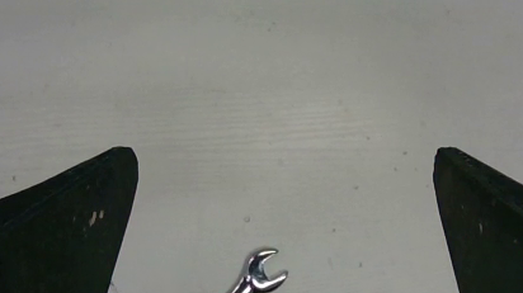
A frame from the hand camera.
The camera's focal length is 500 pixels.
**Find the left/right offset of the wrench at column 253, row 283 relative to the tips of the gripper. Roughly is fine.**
Left by 3 cm.

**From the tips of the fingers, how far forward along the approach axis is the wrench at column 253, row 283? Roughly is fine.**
4 cm.

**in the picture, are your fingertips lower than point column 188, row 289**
No.

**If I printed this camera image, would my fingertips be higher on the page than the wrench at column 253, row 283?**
Yes.

